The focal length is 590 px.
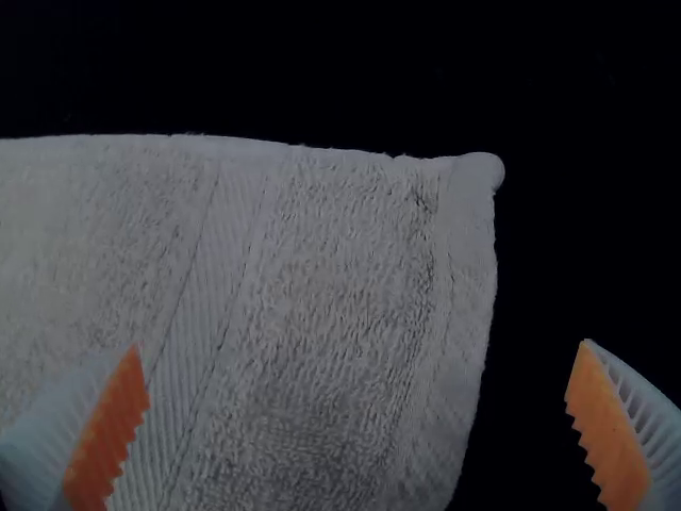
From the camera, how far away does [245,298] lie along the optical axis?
0.515 ft

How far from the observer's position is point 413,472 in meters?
0.133

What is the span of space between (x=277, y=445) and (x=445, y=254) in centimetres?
6.4

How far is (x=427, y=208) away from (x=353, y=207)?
0.020 m

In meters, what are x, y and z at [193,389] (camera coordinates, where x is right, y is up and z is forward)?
(-0.042, -0.033, 0.152)

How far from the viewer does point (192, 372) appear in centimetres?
15.4

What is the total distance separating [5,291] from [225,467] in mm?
109

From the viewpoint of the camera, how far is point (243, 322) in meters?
0.155

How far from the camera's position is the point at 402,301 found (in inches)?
5.77

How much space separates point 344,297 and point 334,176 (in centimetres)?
3.5

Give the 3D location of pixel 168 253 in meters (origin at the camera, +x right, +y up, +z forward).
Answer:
(-0.053, 0.004, 0.167)

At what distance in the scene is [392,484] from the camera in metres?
0.134

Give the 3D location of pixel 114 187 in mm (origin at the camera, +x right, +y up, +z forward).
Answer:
(-78, 26, 180)

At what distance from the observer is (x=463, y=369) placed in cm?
13.8

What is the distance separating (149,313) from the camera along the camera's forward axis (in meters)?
0.163

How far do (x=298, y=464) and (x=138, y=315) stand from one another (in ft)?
0.212

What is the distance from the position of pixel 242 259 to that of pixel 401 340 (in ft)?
0.163

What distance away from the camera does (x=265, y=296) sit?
155 millimetres
